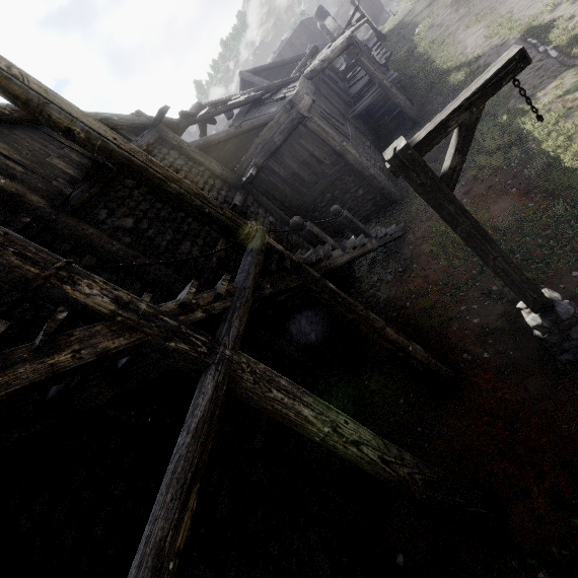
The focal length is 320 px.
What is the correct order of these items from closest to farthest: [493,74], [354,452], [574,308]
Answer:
1. [493,74]
2. [354,452]
3. [574,308]

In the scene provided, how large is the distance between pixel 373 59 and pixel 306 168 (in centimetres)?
1037

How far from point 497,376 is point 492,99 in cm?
1027

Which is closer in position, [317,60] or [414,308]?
[414,308]

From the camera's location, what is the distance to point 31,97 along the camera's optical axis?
3.69 metres

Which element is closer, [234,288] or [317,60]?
[234,288]

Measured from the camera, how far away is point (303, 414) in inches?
146

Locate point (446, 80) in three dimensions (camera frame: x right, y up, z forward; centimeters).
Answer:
(742, 985, 1521)

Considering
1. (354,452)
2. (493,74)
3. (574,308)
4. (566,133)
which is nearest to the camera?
(493,74)

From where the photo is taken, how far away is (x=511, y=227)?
26.4 feet

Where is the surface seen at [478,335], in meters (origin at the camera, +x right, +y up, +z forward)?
(3.99, -0.96, 7.10)

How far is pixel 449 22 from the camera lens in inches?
742

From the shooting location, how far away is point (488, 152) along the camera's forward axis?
1023cm

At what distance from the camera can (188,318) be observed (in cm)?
343

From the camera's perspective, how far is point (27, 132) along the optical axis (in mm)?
5990

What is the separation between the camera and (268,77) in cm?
2246

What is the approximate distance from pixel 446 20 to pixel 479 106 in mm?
22848

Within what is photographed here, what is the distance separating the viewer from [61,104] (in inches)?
151

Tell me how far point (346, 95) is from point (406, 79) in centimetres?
404

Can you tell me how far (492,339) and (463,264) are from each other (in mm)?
2331

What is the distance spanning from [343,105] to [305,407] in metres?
16.9

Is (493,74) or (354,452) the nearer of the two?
(493,74)

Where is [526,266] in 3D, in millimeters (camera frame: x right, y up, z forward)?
(5099, 504, 7187)
